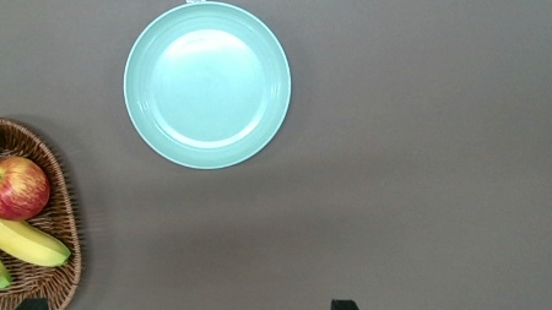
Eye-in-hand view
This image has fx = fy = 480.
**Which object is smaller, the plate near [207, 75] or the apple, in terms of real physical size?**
apple

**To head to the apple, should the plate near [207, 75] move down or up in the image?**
down

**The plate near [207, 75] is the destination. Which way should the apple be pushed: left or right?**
right

